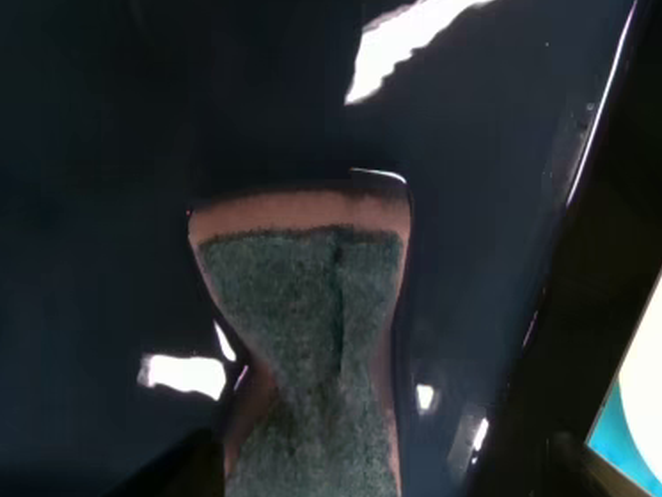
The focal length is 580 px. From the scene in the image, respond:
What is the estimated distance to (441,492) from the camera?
0.194 metres

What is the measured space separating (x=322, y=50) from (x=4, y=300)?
0.110 meters

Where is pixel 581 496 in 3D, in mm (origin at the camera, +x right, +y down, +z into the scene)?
(34, 33, 74)

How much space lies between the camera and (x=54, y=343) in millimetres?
171

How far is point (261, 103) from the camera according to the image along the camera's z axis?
0.485ft

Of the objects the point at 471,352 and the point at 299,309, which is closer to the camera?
the point at 299,309

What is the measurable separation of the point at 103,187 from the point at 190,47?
1.69 inches

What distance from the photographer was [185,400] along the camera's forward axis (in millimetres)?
179

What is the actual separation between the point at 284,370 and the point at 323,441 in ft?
0.081

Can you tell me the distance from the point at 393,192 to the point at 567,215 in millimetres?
50

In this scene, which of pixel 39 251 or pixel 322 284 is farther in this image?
pixel 39 251

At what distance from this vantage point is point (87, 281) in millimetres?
164

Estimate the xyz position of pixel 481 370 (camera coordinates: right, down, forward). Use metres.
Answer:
(0.047, 0.038, 0.177)

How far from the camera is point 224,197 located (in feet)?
0.512

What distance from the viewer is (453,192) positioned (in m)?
0.157

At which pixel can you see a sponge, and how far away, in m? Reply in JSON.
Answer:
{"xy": [306, 368], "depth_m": 0.149}

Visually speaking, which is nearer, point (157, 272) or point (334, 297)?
point (334, 297)

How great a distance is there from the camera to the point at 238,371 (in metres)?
0.175
